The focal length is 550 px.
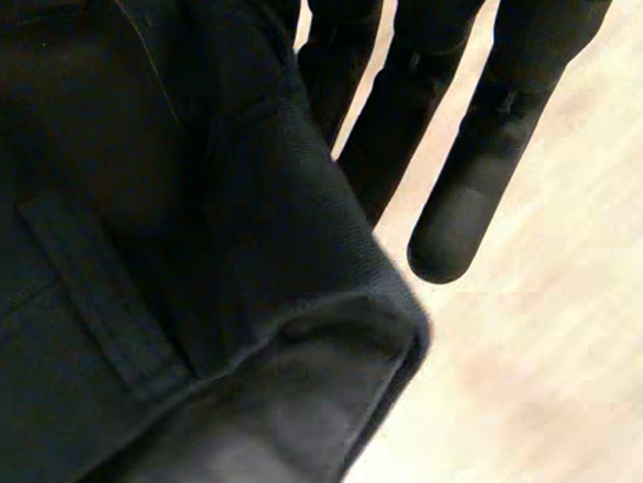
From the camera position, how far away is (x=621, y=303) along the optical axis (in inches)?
19.66

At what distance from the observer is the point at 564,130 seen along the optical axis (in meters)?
0.511

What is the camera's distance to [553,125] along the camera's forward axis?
51.4cm

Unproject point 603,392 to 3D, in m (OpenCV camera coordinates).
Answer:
(0.253, 0.136, 0.506)

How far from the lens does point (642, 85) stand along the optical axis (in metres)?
0.489

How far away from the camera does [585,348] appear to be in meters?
0.510

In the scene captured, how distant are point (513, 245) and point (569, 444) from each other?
19.2 centimetres

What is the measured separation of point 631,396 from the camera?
19.63 inches

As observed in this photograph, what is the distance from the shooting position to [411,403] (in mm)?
562

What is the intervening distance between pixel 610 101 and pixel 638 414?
0.903 feet

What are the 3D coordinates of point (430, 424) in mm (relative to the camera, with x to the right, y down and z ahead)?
(110, 185, 556)

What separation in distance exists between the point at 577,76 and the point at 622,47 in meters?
0.039

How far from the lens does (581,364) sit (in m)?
0.512

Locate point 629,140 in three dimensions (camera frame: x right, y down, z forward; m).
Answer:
(0.263, -0.086, 0.494)

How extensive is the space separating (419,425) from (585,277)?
8.37 inches

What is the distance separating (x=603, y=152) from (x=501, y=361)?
0.209 meters

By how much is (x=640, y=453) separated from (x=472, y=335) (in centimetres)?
17.2

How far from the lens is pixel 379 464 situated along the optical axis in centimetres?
56.7
